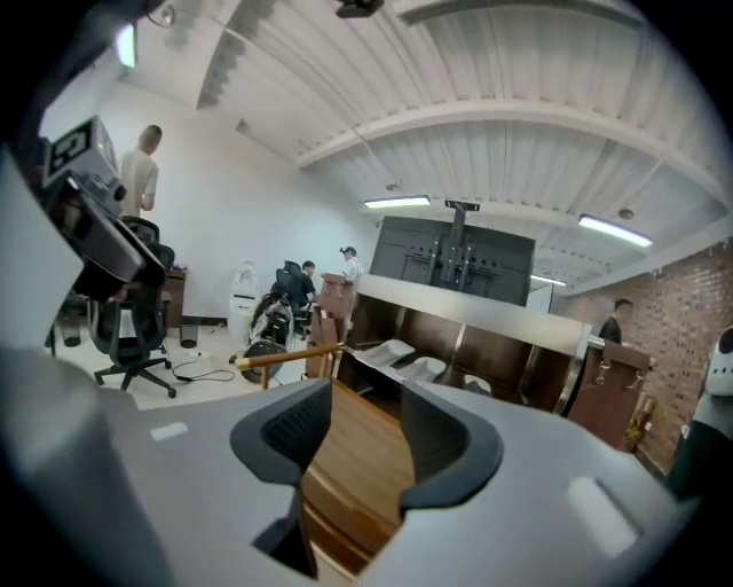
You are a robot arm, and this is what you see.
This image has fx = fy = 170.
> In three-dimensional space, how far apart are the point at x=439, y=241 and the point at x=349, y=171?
2.46 meters
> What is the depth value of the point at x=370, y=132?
1.54 meters
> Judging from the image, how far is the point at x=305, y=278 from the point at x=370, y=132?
2.15 meters
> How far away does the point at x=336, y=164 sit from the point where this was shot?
2.50 meters
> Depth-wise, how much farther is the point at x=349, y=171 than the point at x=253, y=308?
0.55 meters
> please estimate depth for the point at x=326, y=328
0.74 meters
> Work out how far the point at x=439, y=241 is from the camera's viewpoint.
1.12 meters
